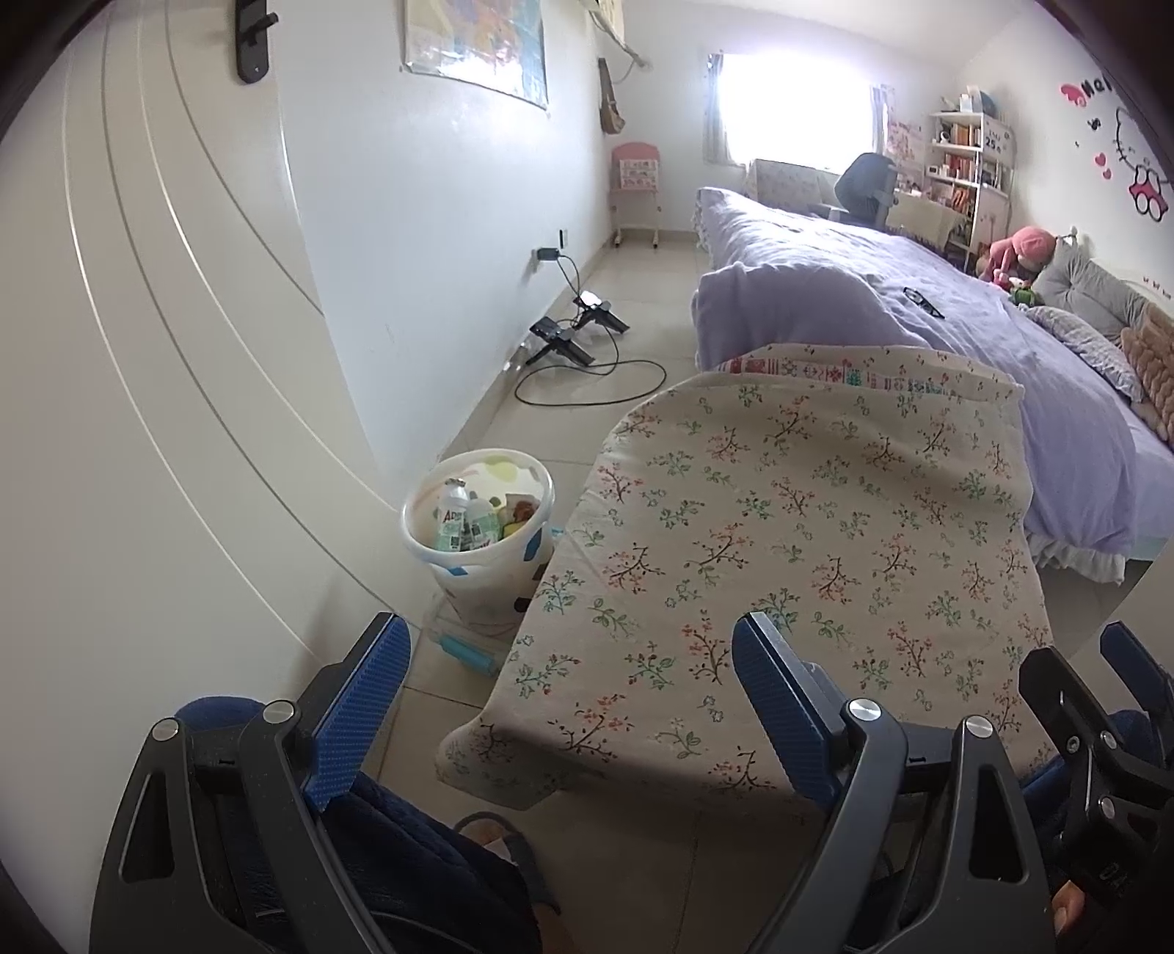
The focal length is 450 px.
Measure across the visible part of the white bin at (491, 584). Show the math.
True span ≈ 19.8 cm
Edge pixels: (448, 597), (513, 450)
Apparent span = √((513 − 448)² + (597 − 450)²) = 161 px
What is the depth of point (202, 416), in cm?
27.4
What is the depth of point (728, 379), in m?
0.509
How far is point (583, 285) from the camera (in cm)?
206.2
